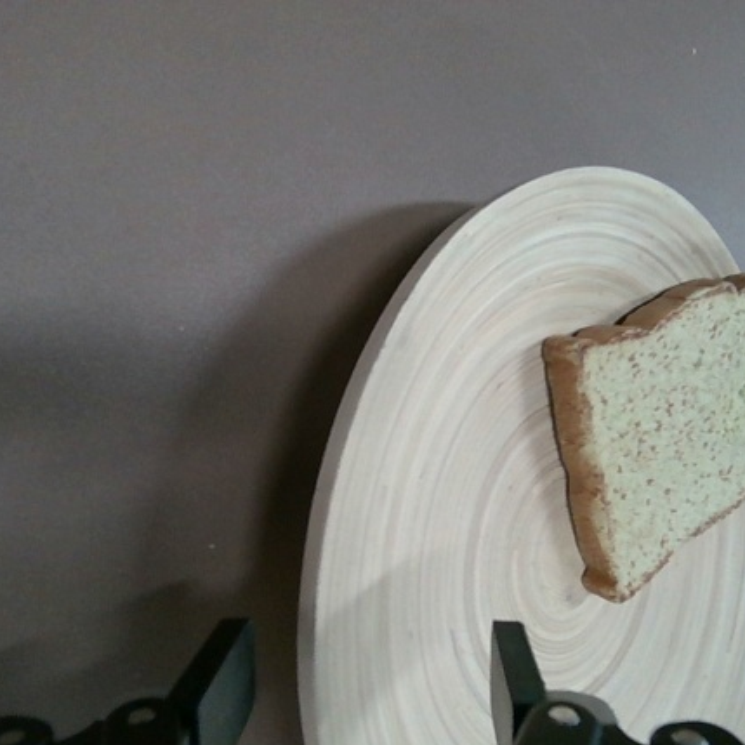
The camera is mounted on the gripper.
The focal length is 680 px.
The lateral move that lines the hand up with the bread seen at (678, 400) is 123mm to the right.
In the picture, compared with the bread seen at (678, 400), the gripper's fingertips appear lower.
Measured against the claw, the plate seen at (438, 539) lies right.
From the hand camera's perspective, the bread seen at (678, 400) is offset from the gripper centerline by 62mm up.
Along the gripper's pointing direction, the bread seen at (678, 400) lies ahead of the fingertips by 127mm.
